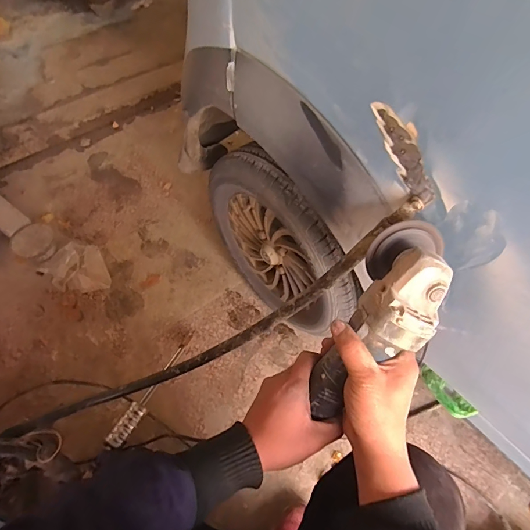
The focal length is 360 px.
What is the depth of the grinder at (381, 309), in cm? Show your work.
Endpoints: (421, 220), (326, 421)
Actual size ~ 24.1 cm
Size in pixels = sqrt((421 - 326)**2 + (421 - 220)**2) = 222 px
Depth = focal length * actual size / size in pixels = 360 * 24.1 / 222 = 39.1 cm
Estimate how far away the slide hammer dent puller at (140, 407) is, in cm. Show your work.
Endpoints: (193, 334), (108, 449)
Actual size ~ 35.6 cm
Size in pixels = sqrt((193 - 108)**2 + (449 - 334)**2) = 143 px
Depth = focal length * actual size / size in pixels = 360 * 35.6 / 143 = 89.6 cm
